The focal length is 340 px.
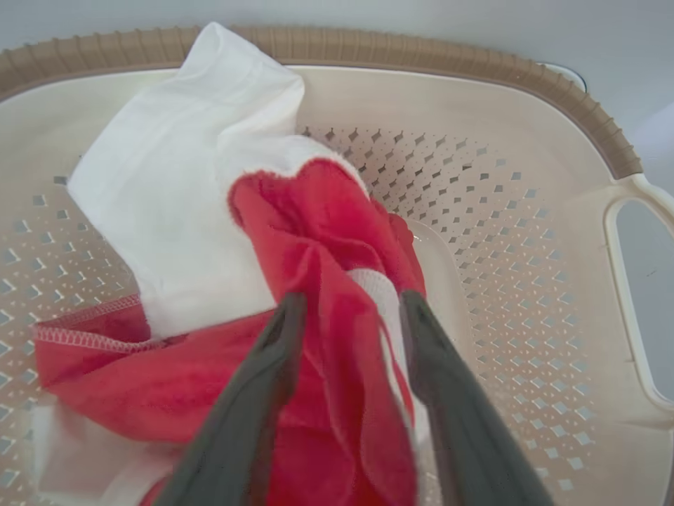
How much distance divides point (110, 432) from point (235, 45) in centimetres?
19.3

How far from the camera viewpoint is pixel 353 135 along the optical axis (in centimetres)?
20.1

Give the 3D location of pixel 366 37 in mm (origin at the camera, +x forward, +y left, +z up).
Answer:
(150, -13, 94)

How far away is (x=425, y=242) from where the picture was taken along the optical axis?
0.288 m

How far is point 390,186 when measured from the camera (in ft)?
0.830

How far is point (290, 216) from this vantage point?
0.135 m

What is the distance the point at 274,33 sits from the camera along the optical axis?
146 millimetres

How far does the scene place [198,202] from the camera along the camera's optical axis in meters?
0.174

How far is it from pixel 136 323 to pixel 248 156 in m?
0.121

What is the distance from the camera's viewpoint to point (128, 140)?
0.164 m

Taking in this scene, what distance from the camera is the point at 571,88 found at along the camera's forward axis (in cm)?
15.7

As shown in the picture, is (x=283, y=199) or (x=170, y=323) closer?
(x=283, y=199)

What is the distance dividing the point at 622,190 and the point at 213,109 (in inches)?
8.02

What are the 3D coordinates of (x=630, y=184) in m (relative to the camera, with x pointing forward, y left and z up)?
(0.158, -0.145, 0.034)

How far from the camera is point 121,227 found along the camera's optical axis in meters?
0.176

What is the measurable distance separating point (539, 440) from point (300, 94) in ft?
0.750

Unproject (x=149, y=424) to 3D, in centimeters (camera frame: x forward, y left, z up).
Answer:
(16.1, 9.0, -8.2)

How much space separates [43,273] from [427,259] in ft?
0.813

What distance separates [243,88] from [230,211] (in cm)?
5.5
